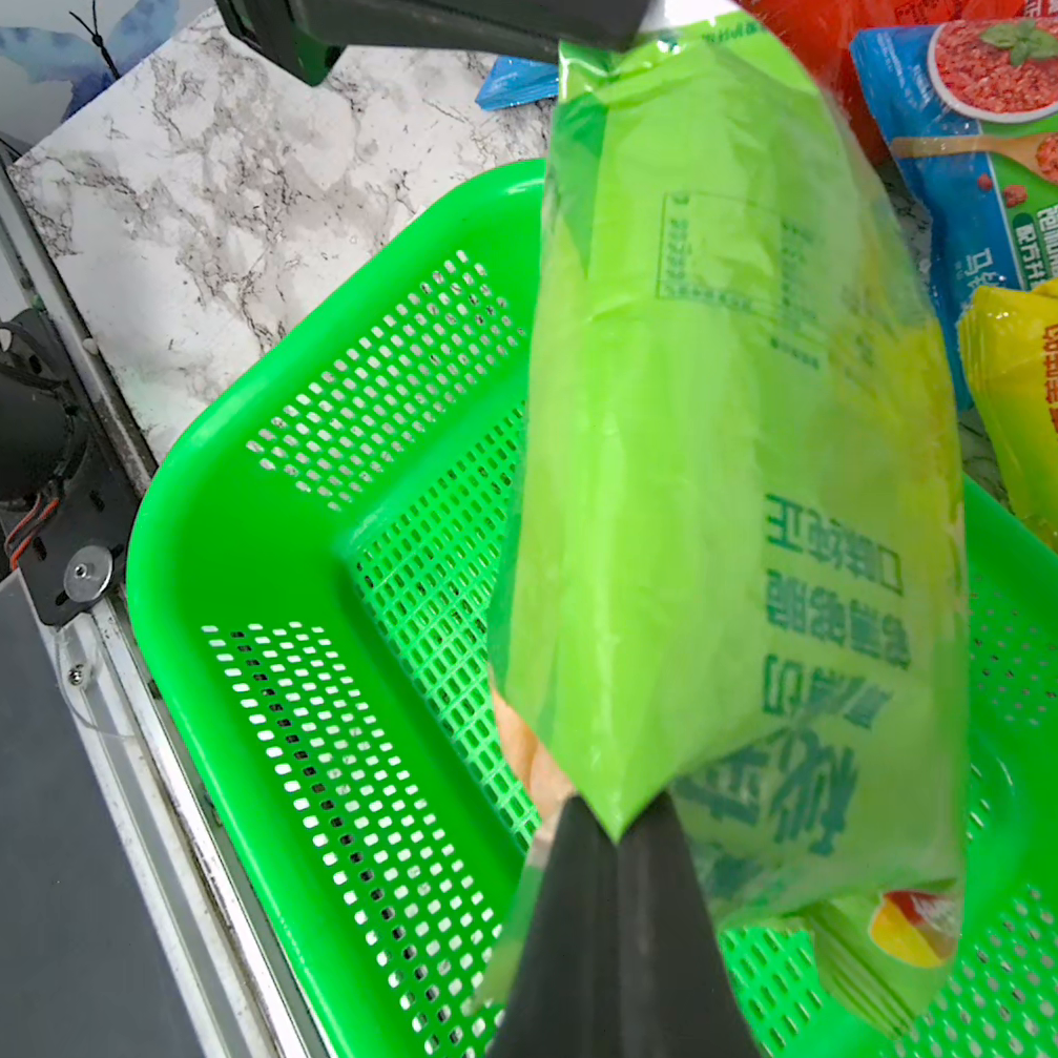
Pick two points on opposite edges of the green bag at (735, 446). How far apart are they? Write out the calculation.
Real size ~ 14.6 cm
Edges: (723, 930), (746, 14)
Apparent size = sqrt((746 - 723)**2 + (930 - 14)**2) = 916 px
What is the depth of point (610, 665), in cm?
7.9
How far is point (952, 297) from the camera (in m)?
0.32
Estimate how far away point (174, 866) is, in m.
0.34
